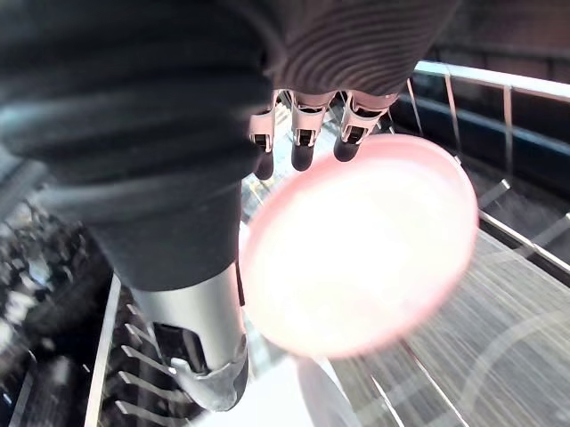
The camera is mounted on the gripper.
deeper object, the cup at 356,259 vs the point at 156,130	cup at 356,259
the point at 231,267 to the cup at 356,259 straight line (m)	0.18
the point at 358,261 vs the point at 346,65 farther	point at 358,261
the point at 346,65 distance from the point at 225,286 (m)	0.07
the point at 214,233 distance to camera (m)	0.06
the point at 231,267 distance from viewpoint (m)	0.07
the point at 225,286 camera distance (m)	0.07
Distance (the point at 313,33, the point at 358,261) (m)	0.20
